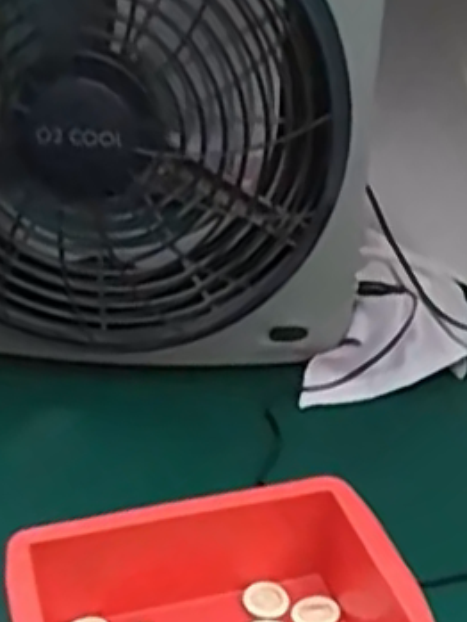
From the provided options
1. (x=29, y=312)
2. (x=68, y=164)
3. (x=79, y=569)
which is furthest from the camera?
(x=29, y=312)

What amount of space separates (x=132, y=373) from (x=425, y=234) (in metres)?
0.22

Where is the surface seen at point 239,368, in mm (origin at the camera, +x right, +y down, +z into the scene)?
(4, 36, 621)

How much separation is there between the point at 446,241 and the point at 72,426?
0.28 meters

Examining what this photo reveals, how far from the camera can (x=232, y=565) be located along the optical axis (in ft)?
1.44

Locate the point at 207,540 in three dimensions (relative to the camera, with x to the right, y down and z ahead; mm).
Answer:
(-11, 100, 427)

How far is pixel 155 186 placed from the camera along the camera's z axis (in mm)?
553

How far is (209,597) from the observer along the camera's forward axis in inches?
17.19

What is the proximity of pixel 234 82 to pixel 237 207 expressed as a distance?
0.06 meters

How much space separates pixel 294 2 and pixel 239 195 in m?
0.10

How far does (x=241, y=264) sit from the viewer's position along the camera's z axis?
0.59 m

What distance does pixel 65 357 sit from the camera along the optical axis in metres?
0.63

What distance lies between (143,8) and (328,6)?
0.10 metres

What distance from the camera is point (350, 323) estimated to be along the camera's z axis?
600mm

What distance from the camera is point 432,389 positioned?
599 millimetres

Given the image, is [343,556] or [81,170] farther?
[81,170]

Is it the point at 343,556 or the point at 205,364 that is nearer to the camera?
the point at 343,556

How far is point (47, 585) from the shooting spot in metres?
0.41

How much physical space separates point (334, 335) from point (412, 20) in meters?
0.20

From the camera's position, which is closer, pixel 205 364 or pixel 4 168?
pixel 4 168

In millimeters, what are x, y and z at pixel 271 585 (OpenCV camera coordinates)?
(17, 122, 439)

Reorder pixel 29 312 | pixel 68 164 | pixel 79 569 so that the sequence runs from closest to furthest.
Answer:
1. pixel 79 569
2. pixel 68 164
3. pixel 29 312

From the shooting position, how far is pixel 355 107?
52.0cm
